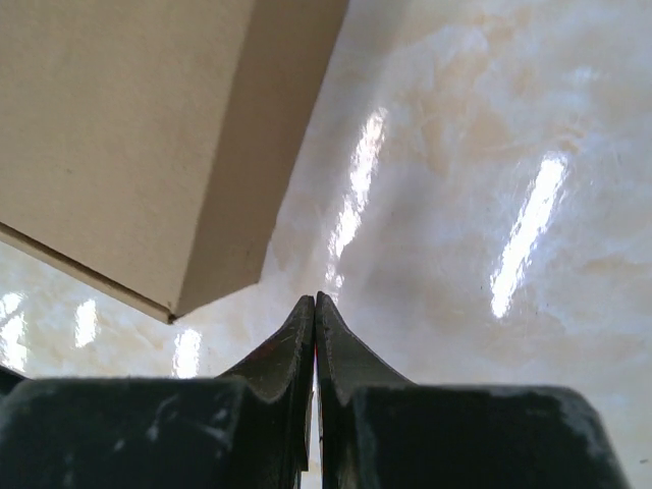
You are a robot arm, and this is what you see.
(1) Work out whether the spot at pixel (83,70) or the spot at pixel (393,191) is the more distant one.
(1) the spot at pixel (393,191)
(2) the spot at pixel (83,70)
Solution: (1)
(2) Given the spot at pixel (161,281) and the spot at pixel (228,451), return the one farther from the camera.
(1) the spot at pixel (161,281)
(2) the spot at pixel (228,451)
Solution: (1)
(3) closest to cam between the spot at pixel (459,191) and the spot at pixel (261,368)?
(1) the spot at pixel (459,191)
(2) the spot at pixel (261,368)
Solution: (2)
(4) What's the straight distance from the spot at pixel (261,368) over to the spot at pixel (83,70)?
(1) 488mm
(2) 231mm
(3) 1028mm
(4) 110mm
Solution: (4)
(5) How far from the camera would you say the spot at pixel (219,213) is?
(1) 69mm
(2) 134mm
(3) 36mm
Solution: (2)
